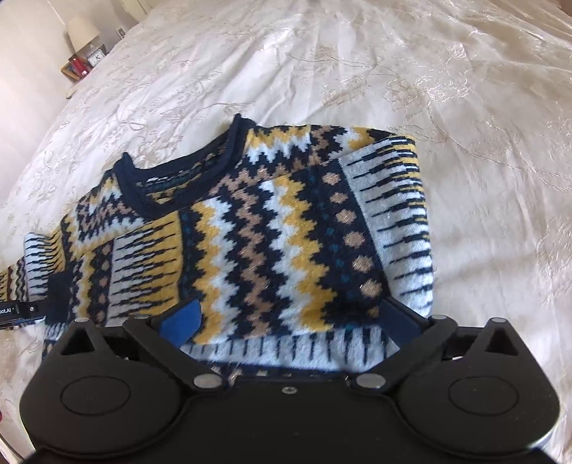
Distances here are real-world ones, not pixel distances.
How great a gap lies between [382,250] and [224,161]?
159 millimetres

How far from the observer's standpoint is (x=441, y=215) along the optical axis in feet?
0.531

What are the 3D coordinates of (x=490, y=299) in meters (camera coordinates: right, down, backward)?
(0.125, 0.041, -0.130)

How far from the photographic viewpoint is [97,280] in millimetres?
227

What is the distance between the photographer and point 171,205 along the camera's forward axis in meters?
0.249

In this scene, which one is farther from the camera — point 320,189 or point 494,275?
point 320,189

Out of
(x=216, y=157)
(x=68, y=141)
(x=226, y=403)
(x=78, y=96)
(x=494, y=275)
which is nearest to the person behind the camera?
(x=226, y=403)

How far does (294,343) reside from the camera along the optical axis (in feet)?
0.517

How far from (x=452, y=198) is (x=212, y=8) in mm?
896

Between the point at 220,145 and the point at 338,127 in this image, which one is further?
the point at 220,145

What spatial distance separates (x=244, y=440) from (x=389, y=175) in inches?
6.97

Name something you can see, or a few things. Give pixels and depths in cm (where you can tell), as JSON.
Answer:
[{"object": "lamp", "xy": [82, 32]}, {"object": "cream embroidered bedspread", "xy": [361, 69], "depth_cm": 26.3}]

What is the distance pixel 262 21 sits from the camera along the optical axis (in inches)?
17.66

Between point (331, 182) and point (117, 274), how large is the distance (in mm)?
207

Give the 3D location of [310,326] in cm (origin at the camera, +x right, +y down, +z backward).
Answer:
(1.4, 5.6, -15.5)

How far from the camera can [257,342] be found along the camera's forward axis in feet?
0.541

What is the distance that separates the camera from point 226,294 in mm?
182

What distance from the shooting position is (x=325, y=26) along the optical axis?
36.0 cm
